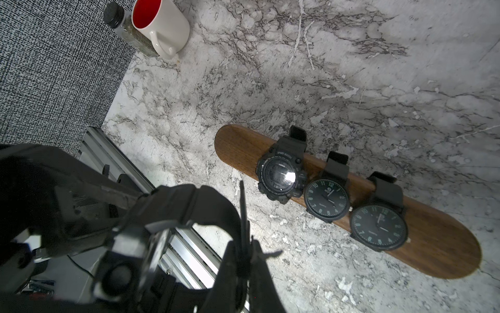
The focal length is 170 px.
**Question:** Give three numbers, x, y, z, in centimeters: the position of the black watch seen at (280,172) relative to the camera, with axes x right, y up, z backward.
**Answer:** (3.8, -2.0, -18.1)

